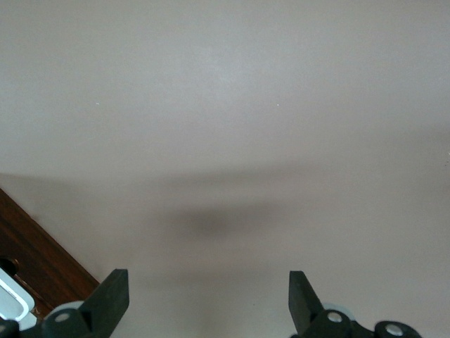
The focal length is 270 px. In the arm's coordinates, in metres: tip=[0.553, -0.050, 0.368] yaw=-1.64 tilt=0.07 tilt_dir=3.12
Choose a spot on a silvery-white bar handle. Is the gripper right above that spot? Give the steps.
Silvery-white bar handle: pixel (13, 303)
Going straight down, the gripper lands at: (218, 155)
Gap right in the picture: about -0.305 m
Gap up in the picture: about -0.194 m
Picture right, in the arm's axes = (cos(yaw), sin(yaw)) = (cos(-1.64), sin(-1.64)) = (-0.069, -0.998)
Picture up, in the arm's axes = (-sin(yaw), cos(yaw)) = (0.998, -0.069)
Move = gap right * picture right + gap up * picture up = -0.305 * (-0.069, -0.998) + (-0.194) * (0.998, -0.069) = (-0.173, 0.318) m
Goal = tip + move = (0.553, -0.050) + (-0.173, 0.318) = (0.380, 0.268) m
Length of the move = sqrt((-0.173)^2 + 0.318^2) = 0.362 m
Lined up (within 0.02 m)? 0.362 >= 0.02, so no
